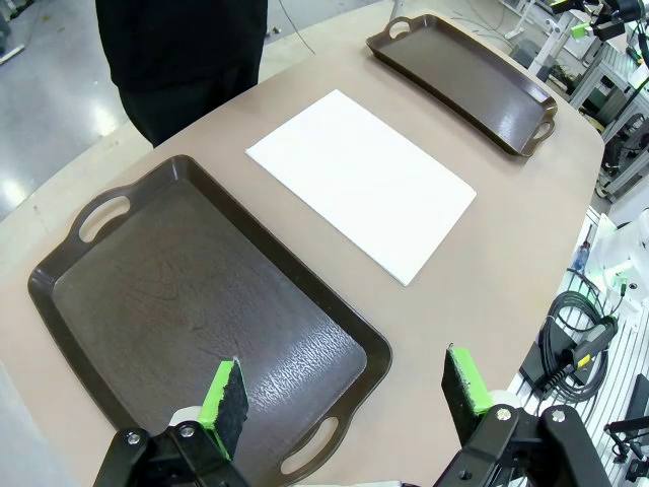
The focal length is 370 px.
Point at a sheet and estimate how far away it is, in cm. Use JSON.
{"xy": [361, 184], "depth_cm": 52.3}
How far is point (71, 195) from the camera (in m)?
1.408
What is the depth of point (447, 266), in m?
0.495
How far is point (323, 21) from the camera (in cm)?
222.0
